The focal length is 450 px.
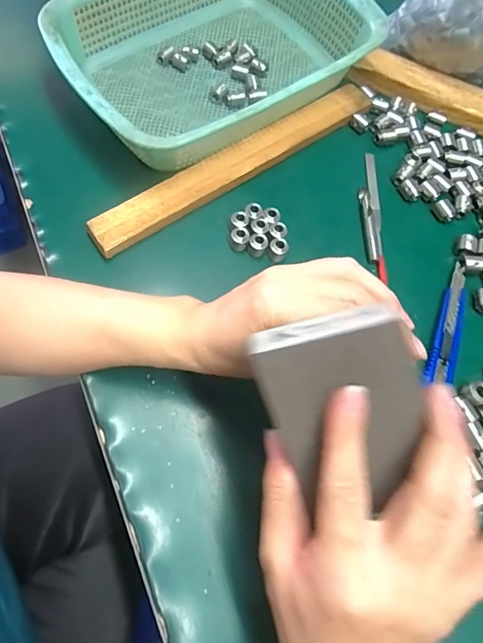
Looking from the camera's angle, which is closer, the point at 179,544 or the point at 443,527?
the point at 443,527

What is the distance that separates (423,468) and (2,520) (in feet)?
1.051

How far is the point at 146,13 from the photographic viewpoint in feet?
1.427

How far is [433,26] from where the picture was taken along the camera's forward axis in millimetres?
433

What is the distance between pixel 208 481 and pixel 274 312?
0.150m

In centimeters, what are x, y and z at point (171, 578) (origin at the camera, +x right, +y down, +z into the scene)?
(-4.8, 15.5, 31.6)

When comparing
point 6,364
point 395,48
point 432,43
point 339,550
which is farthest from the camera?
point 395,48

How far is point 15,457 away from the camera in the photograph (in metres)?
0.391

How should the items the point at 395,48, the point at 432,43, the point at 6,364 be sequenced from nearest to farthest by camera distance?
the point at 6,364, the point at 432,43, the point at 395,48

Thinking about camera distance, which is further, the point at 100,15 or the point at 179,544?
the point at 100,15

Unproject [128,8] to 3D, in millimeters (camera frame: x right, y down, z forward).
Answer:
(-119, -331, 415)

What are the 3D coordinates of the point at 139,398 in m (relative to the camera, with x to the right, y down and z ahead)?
(-0.079, 0.052, 0.346)

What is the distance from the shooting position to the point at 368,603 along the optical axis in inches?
8.55

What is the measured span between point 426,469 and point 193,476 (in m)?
0.167

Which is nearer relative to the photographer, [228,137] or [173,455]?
[173,455]

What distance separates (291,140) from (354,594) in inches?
14.25

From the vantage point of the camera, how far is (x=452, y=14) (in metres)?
0.417

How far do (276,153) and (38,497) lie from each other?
1.208 ft

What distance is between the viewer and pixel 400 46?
1.575 feet

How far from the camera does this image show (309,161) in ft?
1.505

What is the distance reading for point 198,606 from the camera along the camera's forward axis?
0.315 meters

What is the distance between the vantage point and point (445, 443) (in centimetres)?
22.3

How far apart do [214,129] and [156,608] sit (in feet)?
1.093
